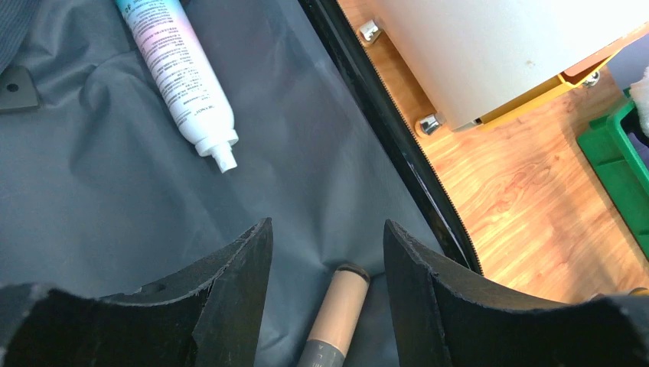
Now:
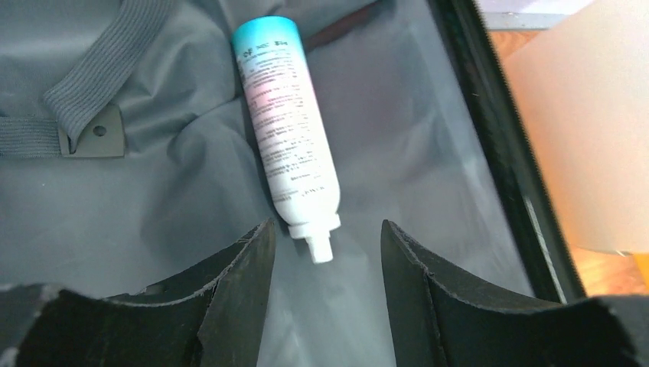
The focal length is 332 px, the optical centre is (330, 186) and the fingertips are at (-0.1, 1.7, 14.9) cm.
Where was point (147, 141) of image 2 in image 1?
[59, 95]
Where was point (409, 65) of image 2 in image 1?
out of view
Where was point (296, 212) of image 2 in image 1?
[195, 131]
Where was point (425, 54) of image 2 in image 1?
out of view
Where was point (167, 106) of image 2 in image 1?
[68, 62]
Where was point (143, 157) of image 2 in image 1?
[59, 108]
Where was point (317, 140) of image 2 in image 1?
[201, 69]
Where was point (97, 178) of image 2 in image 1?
[21, 128]
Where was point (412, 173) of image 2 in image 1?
[285, 83]
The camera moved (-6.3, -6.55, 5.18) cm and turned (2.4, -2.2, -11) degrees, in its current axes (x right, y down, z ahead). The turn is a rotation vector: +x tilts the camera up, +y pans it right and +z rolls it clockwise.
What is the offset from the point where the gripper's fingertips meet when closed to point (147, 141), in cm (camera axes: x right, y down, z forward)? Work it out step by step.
Same point in image 1: (59, 95)
Lens distortion: small
Corrected for the turn = (59, 95) rotated by (-2.4, 2.2, 11) degrees = (103, 66)
Shift in y = 66 - 141 = -75 px
Pixels from centre = 66 - 186 = -120 px
Depth = (focal length * move down - pixels from centre * move ahead) / shift = (332 * (-6.55) - (-120) * 5.18) / (-75) = (-2174.6 - (-621.6)) / (-75) = -1553 / (-75) = 20.7 cm
Right of the camera = (x - centre x) * depth / focal length = (147 - 330) * 20.7 / 332 = -11.4 cm
Down from the camera = (y - centre y) * depth / focal length = (141 - 186) * 20.7 / 332 = -2.8 cm
Offset = (right, down, depth) - fingertips = (-11.4, -2.8, 20.7) - (-0.1, 1.7, 14.9) = (-11.3, -4.5, 5.8) cm
Is that point where the fingertips would close? no
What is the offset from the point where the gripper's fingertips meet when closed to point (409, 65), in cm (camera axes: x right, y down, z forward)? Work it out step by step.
Same point in image 1: out of view, so can't triangulate
Depth: about 19.9 cm
Right of the camera = (x - centre x) * depth / focal length = (409 - 330) * 19.9 / 332 = 4.7 cm
Down from the camera = (y - centre y) * depth / focal length = (65 - 186) * 19.9 / 332 = -7.3 cm
Offset = (right, down, depth) - fingertips = (4.7, -7.3, 19.9) - (-0.1, 1.7, 14.9) = (4.8, -9.0, 5.0) cm
Is that point where the fingertips would close? no
